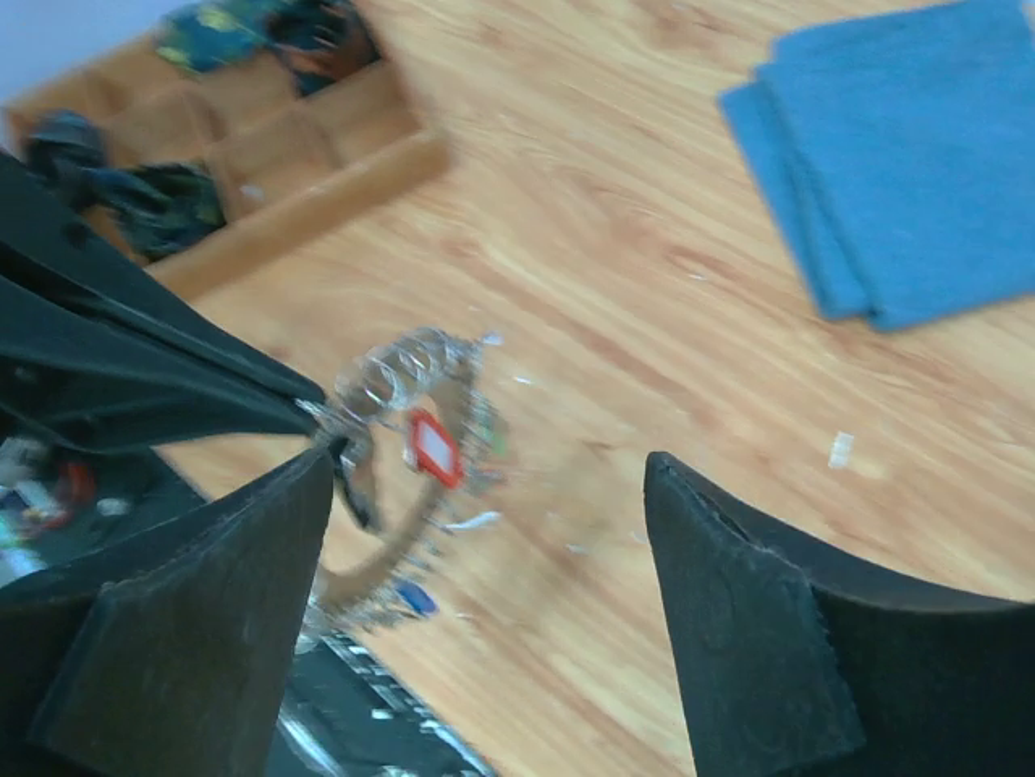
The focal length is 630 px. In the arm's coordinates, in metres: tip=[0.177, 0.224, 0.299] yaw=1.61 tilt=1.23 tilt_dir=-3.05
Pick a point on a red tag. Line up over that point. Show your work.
Red tag: pixel (437, 452)
Where the gripper would land: (565, 564)
Gap right in the picture ≈ -0.033 m
Gap up in the picture ≈ 0.024 m
Picture right, in the arm's axes = (cos(yaw), sin(yaw)) = (cos(1.61), sin(1.61)) = (-0.039, 0.999)
Picture up, in the arm's axes = (-sin(yaw), cos(yaw)) = (-0.999, -0.039)
Move = gap right · picture right + gap up · picture up = -0.033 · (-0.039, 0.999) + 0.024 · (-0.999, -0.039) = (-0.023, -0.034) m
Target = tip + move = (0.177, 0.224) + (-0.023, -0.034) = (0.154, 0.190) m
Distance to move = √((-0.023)² + (-0.034)²) = 0.041 m
Lined up already (within 0.02 m)? 0.041 ≥ 0.02, so no
